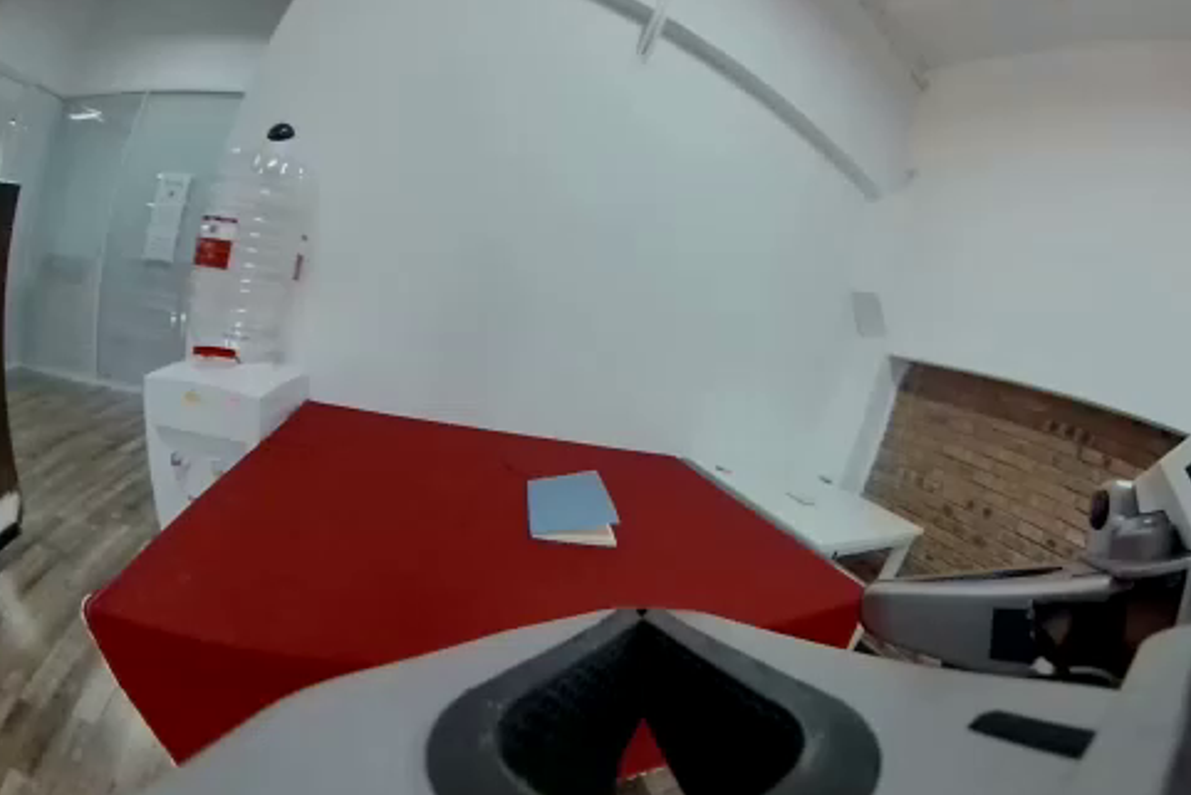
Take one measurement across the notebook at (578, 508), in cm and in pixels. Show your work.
True span ~ 16.0 cm
Edge pixels: (528, 508), (615, 508)
Span in pixels = 615 - 528 = 87 px
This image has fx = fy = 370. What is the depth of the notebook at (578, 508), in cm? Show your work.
Distance from the camera = focal length * true span / span in pixels = 370 * 16.0 / 87 = 68.0 cm
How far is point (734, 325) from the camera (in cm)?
129.6
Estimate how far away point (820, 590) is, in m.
0.666
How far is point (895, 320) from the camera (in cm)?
148.3
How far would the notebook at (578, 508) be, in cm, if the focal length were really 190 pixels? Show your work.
Distance from the camera = focal length * true span / span in pixels = 190 * 16.0 / 87 = 34.9 cm
